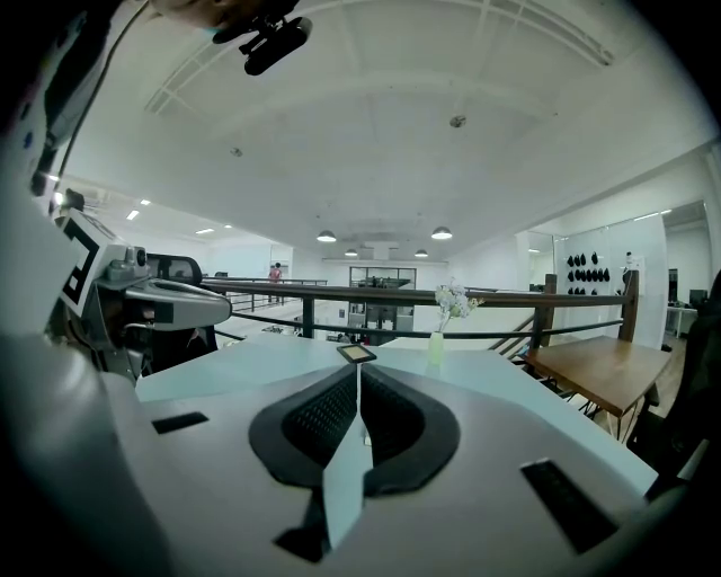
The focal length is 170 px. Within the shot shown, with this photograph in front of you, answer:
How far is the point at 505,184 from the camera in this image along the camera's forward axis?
2345mm

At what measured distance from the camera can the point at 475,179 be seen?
2871 mm

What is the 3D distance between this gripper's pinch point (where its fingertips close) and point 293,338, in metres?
0.801

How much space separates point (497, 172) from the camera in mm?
2444

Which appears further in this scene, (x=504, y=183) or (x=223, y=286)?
(x=504, y=183)

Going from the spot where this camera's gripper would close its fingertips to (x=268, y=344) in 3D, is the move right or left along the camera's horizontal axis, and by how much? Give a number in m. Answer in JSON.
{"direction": "left", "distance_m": 0.415}

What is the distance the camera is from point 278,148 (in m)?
2.161

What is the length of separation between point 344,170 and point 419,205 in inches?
84.75

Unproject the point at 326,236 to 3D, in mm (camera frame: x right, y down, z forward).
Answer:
(-888, -1208, 4220)

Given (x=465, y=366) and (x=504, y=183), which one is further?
(x=504, y=183)

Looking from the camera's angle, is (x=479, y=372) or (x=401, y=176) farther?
(x=401, y=176)

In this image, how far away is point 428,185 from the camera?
10.826 feet

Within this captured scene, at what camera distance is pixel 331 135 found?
2.153 m

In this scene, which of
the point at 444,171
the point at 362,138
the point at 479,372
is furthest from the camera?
the point at 444,171

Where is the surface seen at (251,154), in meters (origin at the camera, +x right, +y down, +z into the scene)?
(-1.758, -2.071, 2.082)

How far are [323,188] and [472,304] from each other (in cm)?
382.6

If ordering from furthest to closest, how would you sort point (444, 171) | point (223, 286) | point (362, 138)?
point (444, 171), point (362, 138), point (223, 286)

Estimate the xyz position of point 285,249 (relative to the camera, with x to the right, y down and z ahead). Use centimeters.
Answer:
(-263.2, -118.0, 562.0)

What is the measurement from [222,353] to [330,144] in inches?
122.79

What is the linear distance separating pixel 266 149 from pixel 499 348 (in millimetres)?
4744

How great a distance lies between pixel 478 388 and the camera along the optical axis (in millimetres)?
404

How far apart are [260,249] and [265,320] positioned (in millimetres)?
5487

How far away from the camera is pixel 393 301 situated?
0.860 metres

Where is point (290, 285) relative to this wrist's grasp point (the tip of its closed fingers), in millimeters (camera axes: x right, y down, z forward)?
(-412, -39, 860)

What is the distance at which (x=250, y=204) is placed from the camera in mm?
3215

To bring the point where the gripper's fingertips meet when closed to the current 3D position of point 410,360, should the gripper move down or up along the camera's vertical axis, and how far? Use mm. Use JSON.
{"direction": "down", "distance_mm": 249}

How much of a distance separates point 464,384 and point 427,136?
324.4 centimetres
